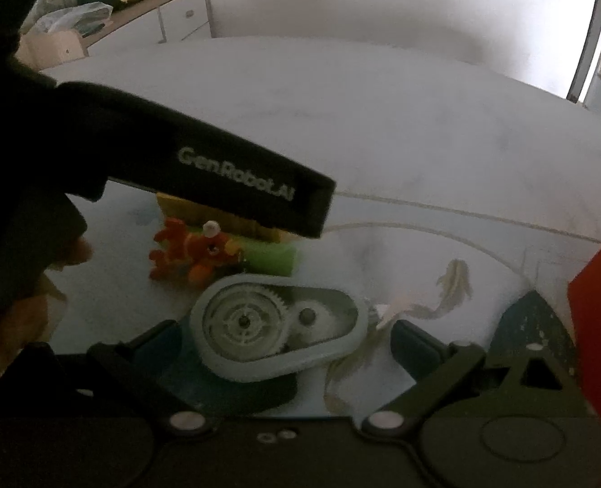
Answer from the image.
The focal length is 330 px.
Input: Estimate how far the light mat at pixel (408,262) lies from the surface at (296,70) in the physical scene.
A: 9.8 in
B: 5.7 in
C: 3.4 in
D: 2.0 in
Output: A
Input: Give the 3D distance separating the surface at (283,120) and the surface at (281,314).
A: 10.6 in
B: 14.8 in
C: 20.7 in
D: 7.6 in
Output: D
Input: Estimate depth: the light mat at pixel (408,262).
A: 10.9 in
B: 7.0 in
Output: B
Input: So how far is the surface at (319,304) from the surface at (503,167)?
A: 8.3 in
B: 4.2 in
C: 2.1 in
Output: A
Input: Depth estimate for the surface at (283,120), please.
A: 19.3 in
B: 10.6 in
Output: B
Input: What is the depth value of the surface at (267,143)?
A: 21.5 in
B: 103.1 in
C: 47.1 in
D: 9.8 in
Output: D
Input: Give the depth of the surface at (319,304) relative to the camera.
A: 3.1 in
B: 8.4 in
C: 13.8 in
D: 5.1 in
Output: D
